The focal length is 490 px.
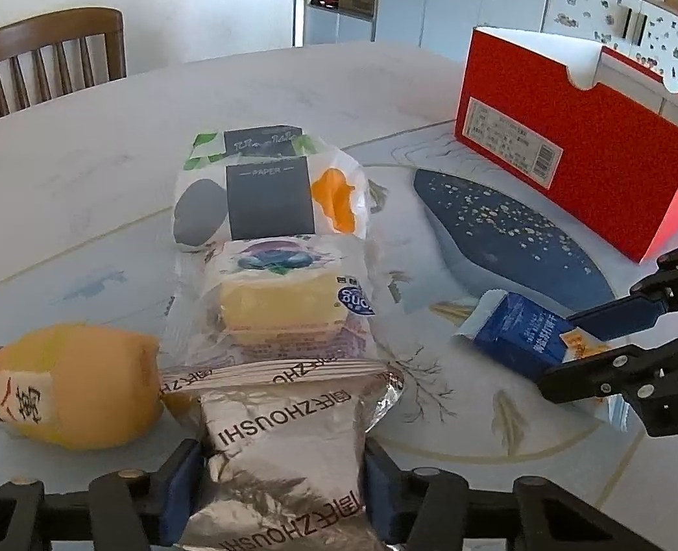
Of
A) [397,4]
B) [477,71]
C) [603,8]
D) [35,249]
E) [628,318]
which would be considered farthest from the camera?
[397,4]

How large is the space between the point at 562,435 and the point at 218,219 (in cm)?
20.6

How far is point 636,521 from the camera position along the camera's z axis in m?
0.165

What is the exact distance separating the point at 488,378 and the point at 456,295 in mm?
57

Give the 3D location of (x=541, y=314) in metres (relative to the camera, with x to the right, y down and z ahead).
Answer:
(0.104, 0.017, 0.232)

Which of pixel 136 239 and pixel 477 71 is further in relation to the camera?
pixel 477 71

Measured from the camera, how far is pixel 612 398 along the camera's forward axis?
0.203m

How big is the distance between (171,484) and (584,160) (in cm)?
35.2

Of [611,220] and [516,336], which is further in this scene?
[611,220]

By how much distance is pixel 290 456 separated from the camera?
124mm

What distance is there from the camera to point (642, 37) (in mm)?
1504

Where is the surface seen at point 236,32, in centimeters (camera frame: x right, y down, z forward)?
(-26.5, -69.3, 121.9)

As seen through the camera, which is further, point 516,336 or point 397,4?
point 397,4

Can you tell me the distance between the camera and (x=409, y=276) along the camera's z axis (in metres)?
0.270

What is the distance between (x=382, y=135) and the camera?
0.414m

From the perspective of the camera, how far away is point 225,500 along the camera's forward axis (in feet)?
0.380

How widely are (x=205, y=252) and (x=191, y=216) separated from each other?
0.021m

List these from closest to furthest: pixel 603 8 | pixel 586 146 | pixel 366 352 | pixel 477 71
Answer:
pixel 366 352 → pixel 586 146 → pixel 477 71 → pixel 603 8

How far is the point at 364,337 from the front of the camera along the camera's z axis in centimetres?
18.3

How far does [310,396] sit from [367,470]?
2.8 centimetres

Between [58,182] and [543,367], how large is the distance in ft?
1.132

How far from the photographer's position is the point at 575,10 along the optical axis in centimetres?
167.3

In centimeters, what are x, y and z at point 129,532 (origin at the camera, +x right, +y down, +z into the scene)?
(-3.4, 4.3, 6.7)
